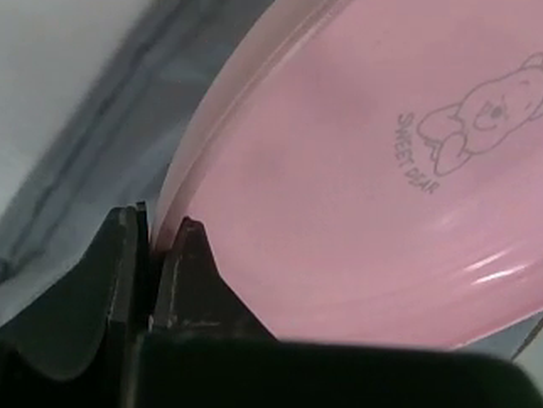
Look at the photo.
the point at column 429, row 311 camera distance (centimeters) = 22.7
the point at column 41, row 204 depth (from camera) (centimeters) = 29.7
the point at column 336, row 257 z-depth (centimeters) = 19.5
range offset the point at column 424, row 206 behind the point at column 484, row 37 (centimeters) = 5.0
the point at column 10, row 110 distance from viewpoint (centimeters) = 27.4
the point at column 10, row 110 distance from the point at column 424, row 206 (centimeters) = 17.8
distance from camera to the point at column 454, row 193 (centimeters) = 19.9
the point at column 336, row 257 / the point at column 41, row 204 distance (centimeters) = 16.1
